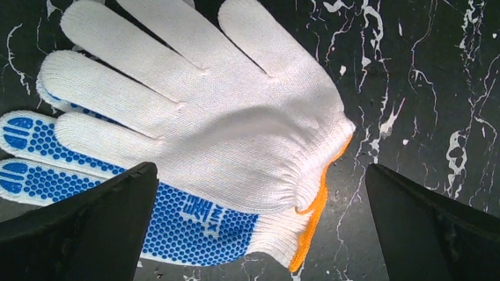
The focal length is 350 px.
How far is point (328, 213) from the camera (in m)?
0.290
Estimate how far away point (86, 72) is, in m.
0.200
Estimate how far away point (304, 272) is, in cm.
29.5
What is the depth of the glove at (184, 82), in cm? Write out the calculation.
Physical span ≈ 18.9 cm
Endpoints: (71, 40), (347, 143)
Span in pixels = √((347 − 71)² + (143 − 40)²) = 295 px
Depth = focal length × physical span ÷ span in pixels = 350 × 18.9 ÷ 295 = 22.4 cm
